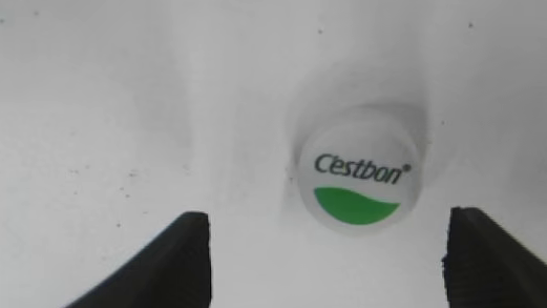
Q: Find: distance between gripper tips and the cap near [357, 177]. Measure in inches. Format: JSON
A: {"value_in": 0.7}
